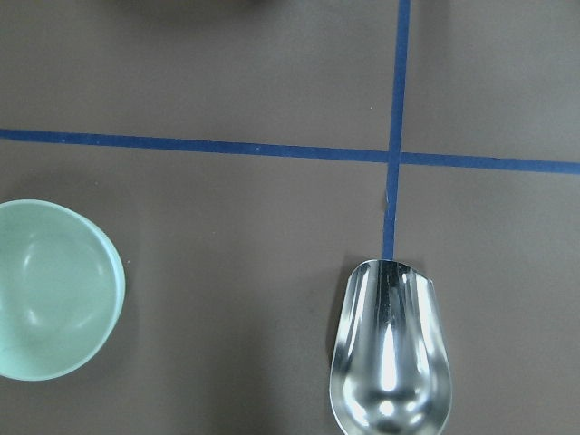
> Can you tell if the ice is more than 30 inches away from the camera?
Ice not found.
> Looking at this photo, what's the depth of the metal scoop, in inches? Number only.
13
